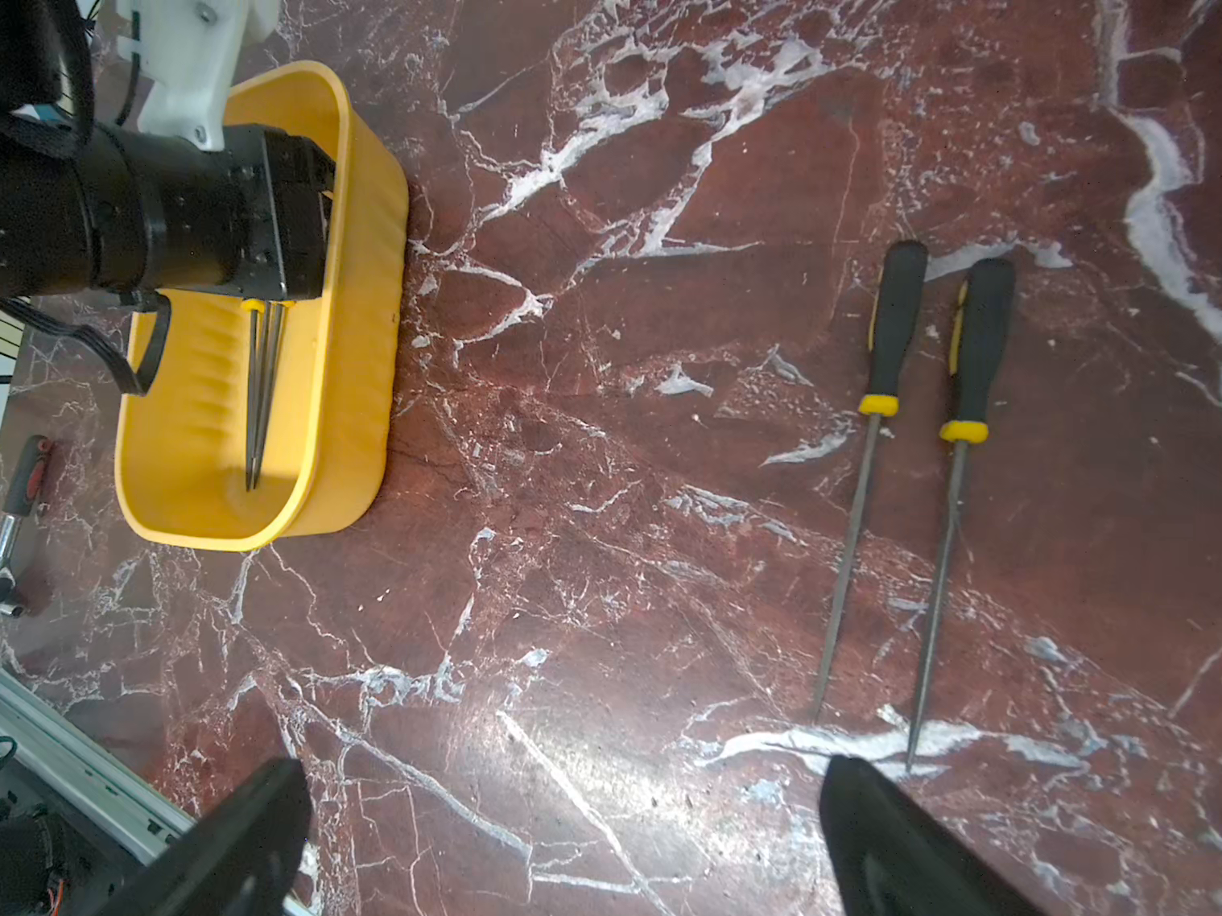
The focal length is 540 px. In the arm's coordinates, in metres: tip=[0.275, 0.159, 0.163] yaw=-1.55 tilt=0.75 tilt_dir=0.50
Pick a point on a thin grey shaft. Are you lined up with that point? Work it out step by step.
Thin grey shaft: pixel (873, 431)
Where the gripper would land if lowered straight down: (705, 666)
Error right in the image ≈ 0.070 m
Error up in the image ≈ 0.089 m
Image right, in the arm's axes = (cos(yaw), sin(yaw)) = (cos(-1.55), sin(-1.55)) = (0.021, -1.000)
Image up, in the arm's axes = (-sin(yaw), cos(yaw)) = (1.000, 0.021)
Move = error right * image right + error up * image up = 0.070 * (0.021, -1.000) + 0.089 * (1.000, 0.021) = (0.090, -0.068) m
New position = tip + move = (0.275, 0.159) + (0.090, -0.068) = (0.365, 0.091) m
Length of the move = sqrt(0.090^2 + (-0.068)^2) = 0.113 m
Lined up (within 0.02 m)? 0.113 >= 0.02, so no
